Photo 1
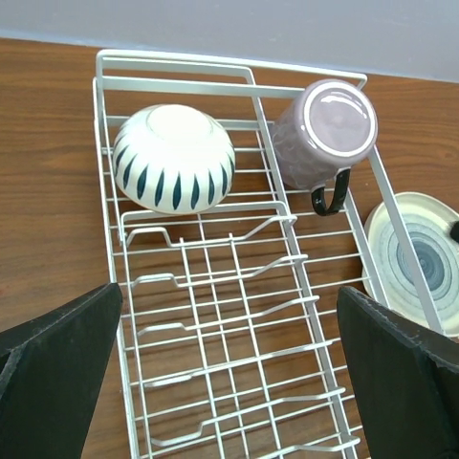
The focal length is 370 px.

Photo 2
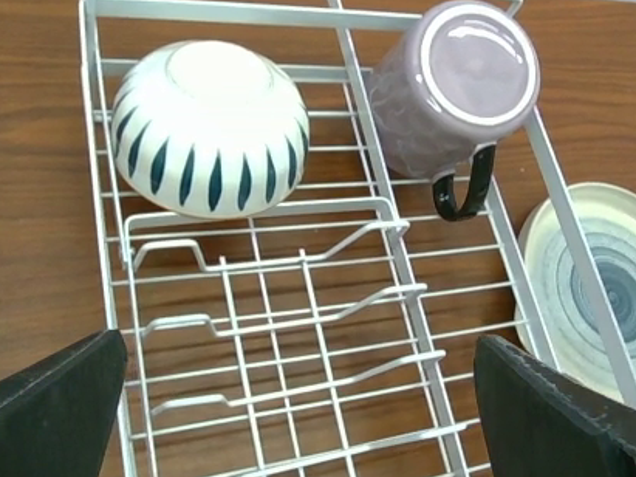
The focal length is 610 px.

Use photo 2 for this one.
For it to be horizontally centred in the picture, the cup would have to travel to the left.
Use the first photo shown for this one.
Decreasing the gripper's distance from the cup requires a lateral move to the right.
